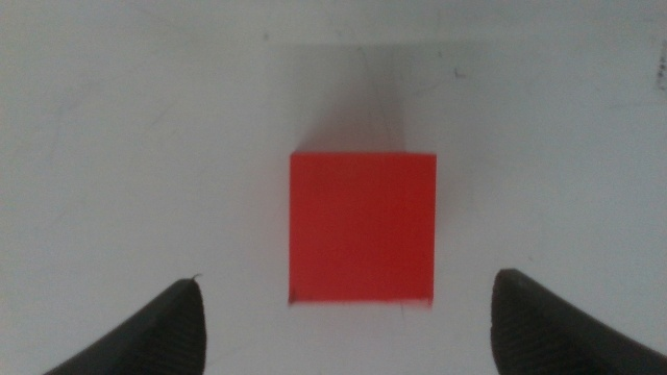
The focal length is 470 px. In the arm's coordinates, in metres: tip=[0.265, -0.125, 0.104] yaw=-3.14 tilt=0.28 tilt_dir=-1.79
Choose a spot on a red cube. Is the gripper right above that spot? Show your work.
Red cube: at (362, 229)
Spot straight below the gripper: (343, 267)
Offset right in the image ≈ 0.007 m
Offset up in the image ≈ 0.012 m
Image right, in the arm's axes = (cos(yaw), sin(yaw)) = (cos(-3.14), sin(-3.14)) = (-1.000, -0.002)
Image up, in the arm's axes = (-sin(yaw), cos(yaw)) = (0.002, -1.000)
Move = offset right * image right + offset up * image up = 0.007 * (-1.000, -0.002) + 0.012 * (0.002, -1.000) = (-0.007, -0.012) m
New position = tip + move = (0.265, -0.125) + (-0.007, -0.012) = (0.258, -0.137) m
Length of the move = sqrt((-0.007)^2 + (-0.012)^2) = 0.014 m
Lined up (within 0.02 m)? 0.014 < 0.02, so yes
